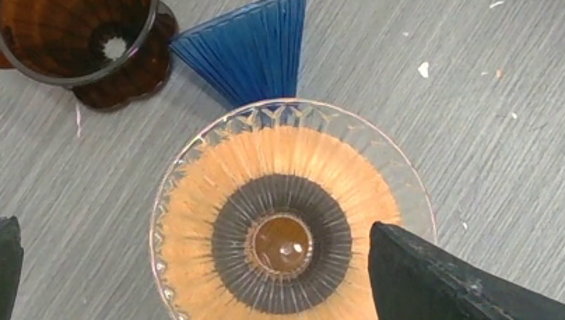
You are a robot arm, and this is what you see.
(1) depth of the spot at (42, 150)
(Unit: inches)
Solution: It's 16.5 in away.
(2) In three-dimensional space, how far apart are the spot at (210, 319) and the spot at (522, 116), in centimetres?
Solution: Roughly 25.8 cm in a straight line.
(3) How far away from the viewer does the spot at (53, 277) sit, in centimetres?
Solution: Maybe 40.2 cm.
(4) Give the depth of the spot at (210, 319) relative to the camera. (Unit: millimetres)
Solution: I'd say 252 mm.
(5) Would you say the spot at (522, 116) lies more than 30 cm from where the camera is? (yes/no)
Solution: Yes.
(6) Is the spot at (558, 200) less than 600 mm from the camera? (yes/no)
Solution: Yes.
